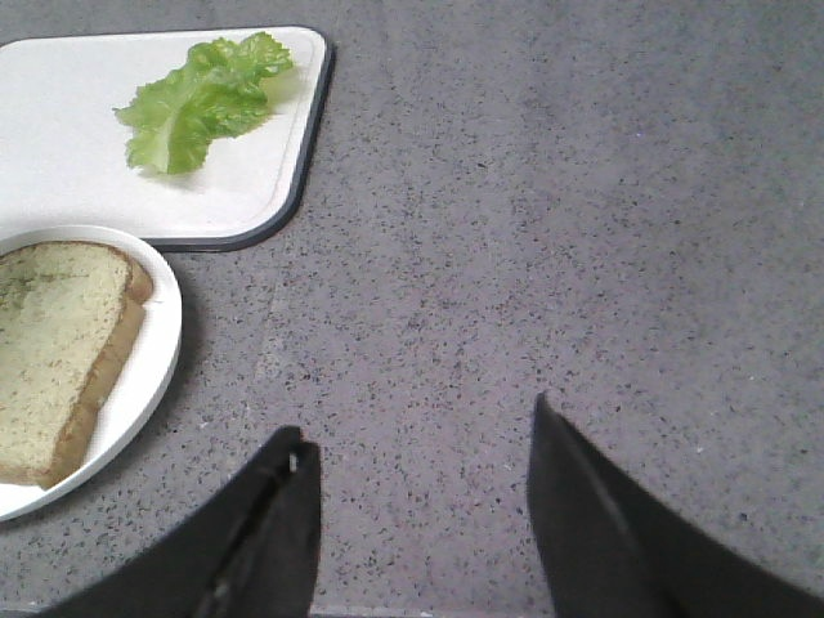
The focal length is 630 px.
Which direction, left or right, would you tug the plate @ column 147, row 372 to get it nearer the middle of the image?
right
Annotating this image, I draw a line starting at the lettuce and ending at the gripper. Does it head right or left?
right
